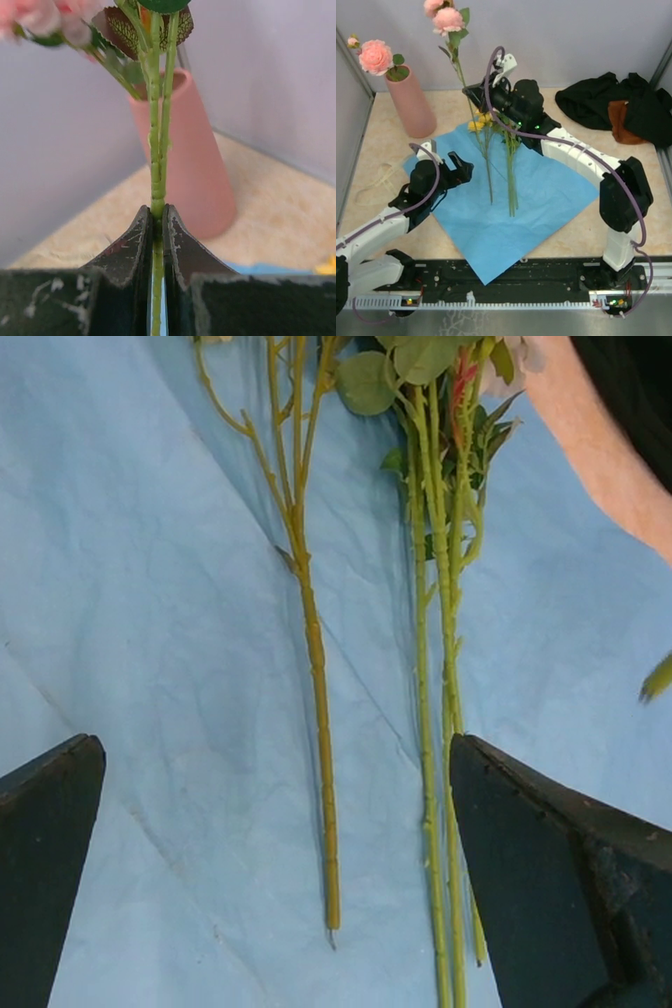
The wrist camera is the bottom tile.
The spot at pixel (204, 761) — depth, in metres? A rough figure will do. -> 0.25 m
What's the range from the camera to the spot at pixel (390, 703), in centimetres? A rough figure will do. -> 32 cm
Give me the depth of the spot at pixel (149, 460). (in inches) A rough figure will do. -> 11 in
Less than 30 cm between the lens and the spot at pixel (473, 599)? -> Nope
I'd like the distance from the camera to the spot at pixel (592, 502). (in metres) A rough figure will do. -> 0.47 m
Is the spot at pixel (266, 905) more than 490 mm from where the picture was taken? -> Nope
